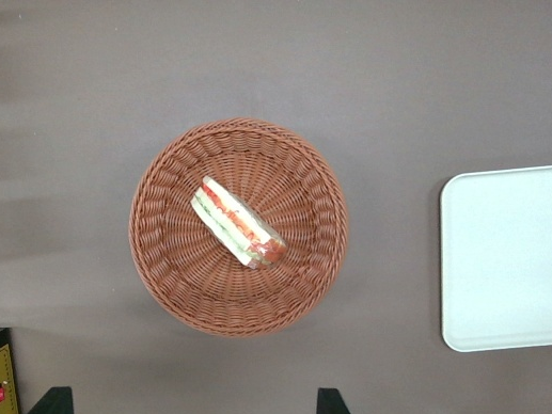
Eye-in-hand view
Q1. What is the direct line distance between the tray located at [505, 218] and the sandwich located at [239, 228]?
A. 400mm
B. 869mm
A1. A.

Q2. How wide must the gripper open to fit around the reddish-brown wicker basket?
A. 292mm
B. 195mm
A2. A.

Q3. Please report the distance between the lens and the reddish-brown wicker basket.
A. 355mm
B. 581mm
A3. B.

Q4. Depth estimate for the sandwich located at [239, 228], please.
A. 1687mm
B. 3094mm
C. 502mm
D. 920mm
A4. C.

